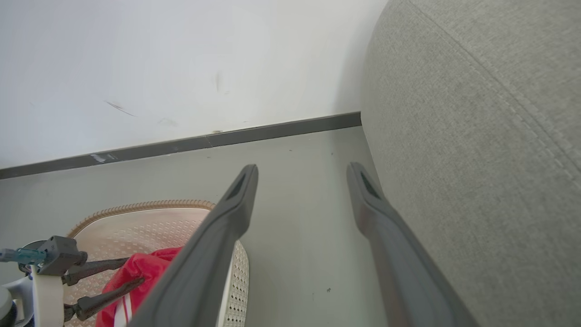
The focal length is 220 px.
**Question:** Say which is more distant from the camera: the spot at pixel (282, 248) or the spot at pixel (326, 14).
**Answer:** The spot at pixel (282, 248).

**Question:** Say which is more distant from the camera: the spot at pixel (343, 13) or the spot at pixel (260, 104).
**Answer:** The spot at pixel (260, 104).

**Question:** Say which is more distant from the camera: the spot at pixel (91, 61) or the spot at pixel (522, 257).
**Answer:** The spot at pixel (91, 61).

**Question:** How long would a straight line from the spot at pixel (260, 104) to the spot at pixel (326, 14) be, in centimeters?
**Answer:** Approximately 22.5 cm.

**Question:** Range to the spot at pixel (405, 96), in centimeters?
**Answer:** Approximately 21.6 cm.

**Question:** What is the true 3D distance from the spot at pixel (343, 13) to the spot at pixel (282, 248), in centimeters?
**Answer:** Approximately 42.4 cm.

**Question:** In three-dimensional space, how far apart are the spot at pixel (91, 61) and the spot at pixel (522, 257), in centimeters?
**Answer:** Approximately 63.8 cm.

